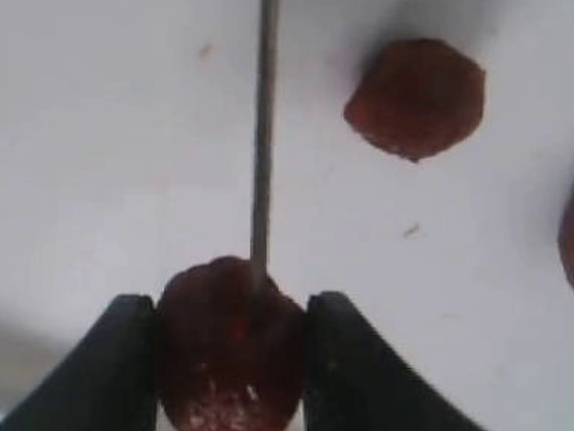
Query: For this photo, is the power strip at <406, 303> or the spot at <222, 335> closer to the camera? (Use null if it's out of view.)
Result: null
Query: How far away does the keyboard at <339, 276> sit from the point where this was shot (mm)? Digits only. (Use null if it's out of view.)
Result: null
